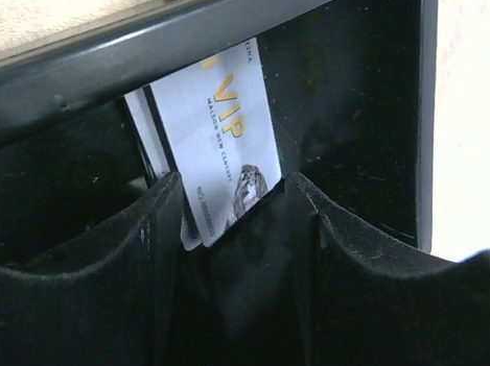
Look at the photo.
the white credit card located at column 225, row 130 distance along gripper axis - 0.02 metres
